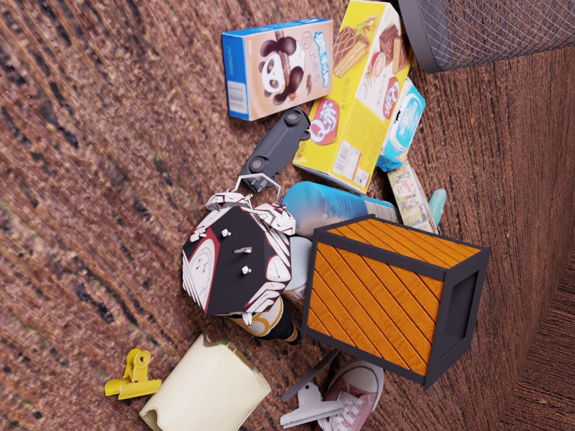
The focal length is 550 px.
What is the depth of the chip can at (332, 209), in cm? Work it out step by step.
Opposite edges: (295, 226), (395, 208)
Physical size across the line of sight: about 14.5 cm
Size in pixels = sqrt((395 - 295)^2 + (226 - 208)^2) = 102 px
Depth = focal length * physical size / size in pixels = 550 * 14.5 / 102 = 78.2 cm
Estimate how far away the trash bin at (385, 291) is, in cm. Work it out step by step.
Opposite edges: (308, 274), (476, 321)
Physical size across the line of sight: about 21.6 cm
Size in pixels = sqrt((476 - 308)^2 + (321 - 274)^2) = 174 px
Depth = focal length * physical size / size in pixels = 550 * 21.6 / 174 = 68.3 cm
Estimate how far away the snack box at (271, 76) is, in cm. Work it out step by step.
Opposite edges: (224, 68), (332, 68)
Physical size across the line of sight: about 12.1 cm
Size in pixels = 332 - 224 = 108 px
Depth = focal length * physical size / size in pixels = 550 * 12.1 / 108 = 61.6 cm
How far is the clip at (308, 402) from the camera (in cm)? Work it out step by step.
Opposite edges: (280, 422), (344, 404)
Physical size across the line of sight: about 10.4 cm
Size in pixels = sqrt((344 - 280)^2 + (422 - 404)^2) = 66 px
Depth = focal length * physical size / size in pixels = 550 * 10.4 / 66 = 86.7 cm
